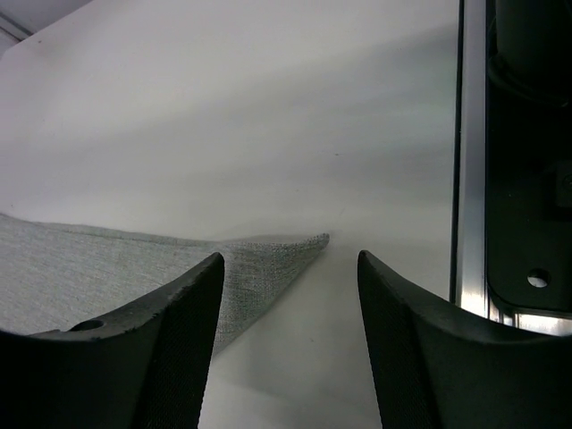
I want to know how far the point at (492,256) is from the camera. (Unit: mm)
About 120 mm.
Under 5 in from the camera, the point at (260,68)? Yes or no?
no
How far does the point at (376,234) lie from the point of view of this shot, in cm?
Approximately 15.8 cm.
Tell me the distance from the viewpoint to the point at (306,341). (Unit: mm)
Roughly 156 mm from the viewpoint.
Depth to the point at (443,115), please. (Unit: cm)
It's 16.1 cm away.
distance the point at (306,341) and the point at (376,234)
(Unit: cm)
Roughly 5.7 cm in a straight line.
